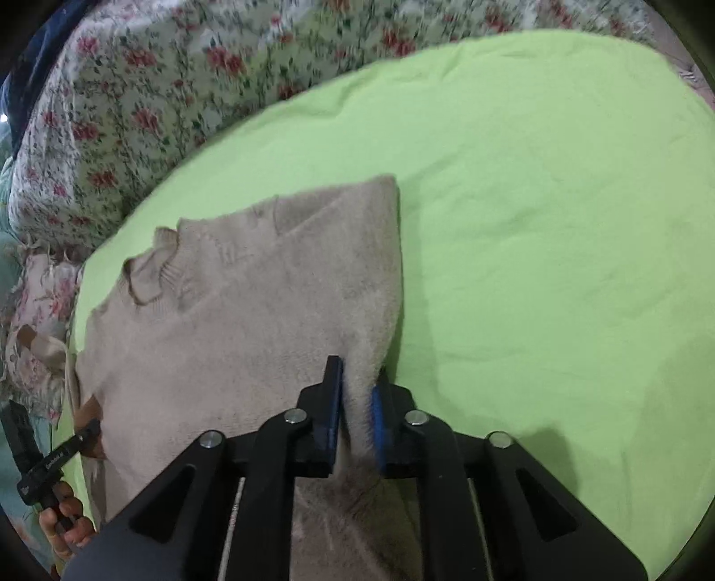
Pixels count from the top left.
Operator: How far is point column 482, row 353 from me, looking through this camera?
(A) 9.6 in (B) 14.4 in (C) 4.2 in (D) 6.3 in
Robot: C
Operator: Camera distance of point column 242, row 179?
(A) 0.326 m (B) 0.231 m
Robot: B
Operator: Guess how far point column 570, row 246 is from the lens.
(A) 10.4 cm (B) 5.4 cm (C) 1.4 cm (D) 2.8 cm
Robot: A
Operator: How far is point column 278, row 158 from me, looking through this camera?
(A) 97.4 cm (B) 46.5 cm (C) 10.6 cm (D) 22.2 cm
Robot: D
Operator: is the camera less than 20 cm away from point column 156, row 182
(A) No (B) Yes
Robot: A
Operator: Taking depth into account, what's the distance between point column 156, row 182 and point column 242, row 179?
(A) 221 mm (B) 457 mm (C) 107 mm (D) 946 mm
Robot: A
